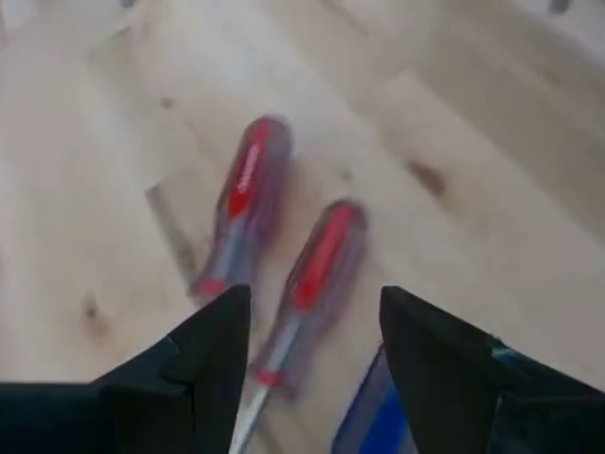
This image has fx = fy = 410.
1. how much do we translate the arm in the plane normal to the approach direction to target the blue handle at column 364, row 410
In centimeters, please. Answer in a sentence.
You point straight at the blue handle at column 364, row 410 after moving 2.1cm to the right and 5.8cm down.
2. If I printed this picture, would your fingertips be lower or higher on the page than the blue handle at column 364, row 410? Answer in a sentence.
In the picture, the fingertips appear higher than the blue handle at column 364, row 410.
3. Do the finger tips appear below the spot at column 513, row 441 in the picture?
No.
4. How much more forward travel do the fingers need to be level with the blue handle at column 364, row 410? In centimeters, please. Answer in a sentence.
The forward distance from the fingertips along the gripper's axis to the blue handle at column 364, row 410 is 1.9cm.
